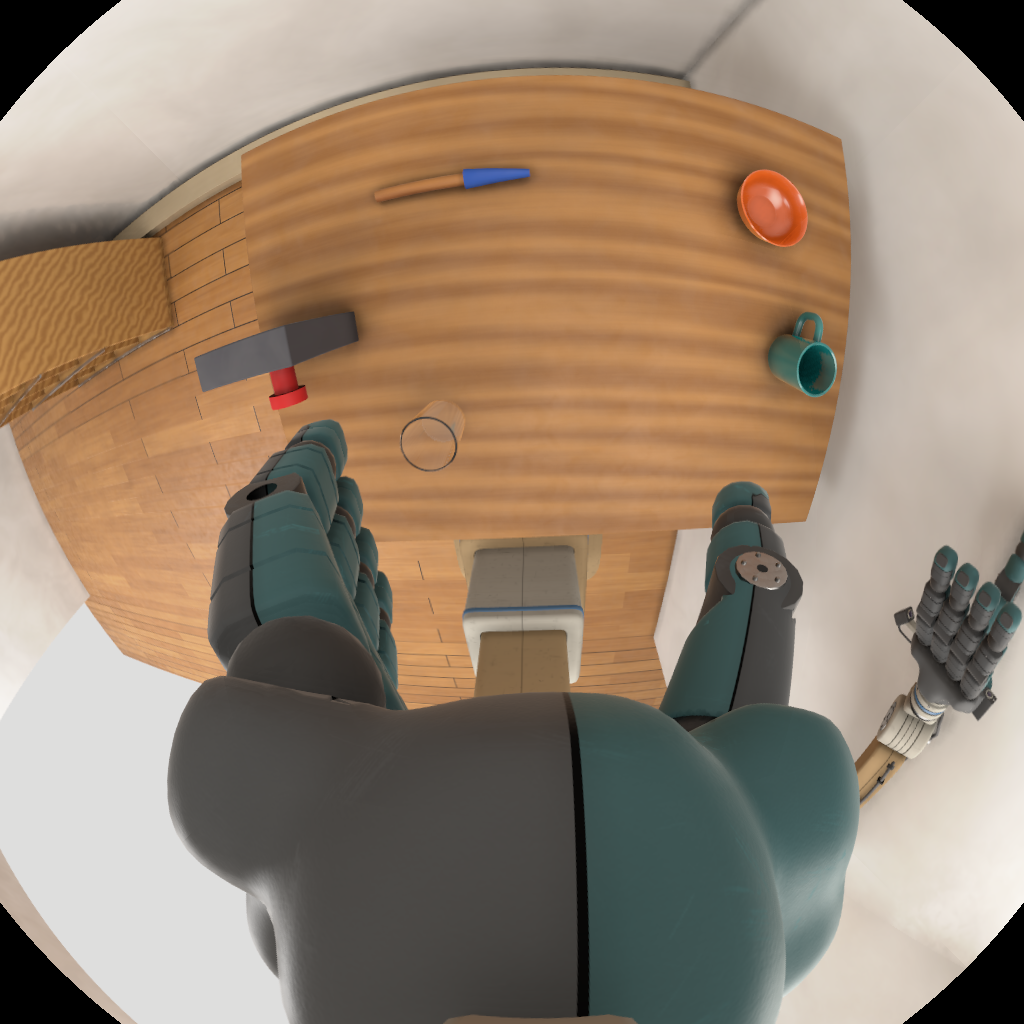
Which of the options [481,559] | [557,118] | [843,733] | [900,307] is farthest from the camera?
[481,559]

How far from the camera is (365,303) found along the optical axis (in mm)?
407

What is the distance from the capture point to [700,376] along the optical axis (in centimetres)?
43.7

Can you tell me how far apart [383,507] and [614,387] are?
369 millimetres

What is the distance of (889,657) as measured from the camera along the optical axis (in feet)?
1.233

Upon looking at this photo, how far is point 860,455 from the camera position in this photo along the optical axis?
18.41 inches

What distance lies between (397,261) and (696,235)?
358 millimetres

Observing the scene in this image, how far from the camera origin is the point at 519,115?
0.276 m

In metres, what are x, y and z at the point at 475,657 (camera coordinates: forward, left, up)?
(0.839, 0.083, -0.331)

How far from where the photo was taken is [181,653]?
7.864ft

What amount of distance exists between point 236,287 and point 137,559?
2.148m

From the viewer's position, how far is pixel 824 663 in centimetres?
55.0

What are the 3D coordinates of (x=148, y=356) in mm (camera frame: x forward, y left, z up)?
(1115, 1663, 711)

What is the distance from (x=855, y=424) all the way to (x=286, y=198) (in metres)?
0.928

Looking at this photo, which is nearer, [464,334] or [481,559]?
[464,334]

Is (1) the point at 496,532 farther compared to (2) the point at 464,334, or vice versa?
(1) the point at 496,532

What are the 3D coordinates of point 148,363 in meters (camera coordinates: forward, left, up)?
(1.132, 1.675, 0.684)

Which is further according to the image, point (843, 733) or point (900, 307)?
point (843, 733)

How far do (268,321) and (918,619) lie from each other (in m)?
0.841

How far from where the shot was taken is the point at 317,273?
0.382m

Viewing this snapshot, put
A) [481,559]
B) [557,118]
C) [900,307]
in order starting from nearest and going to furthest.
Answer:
1. [557,118]
2. [900,307]
3. [481,559]

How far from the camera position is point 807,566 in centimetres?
64.0

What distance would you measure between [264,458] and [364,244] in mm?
1337
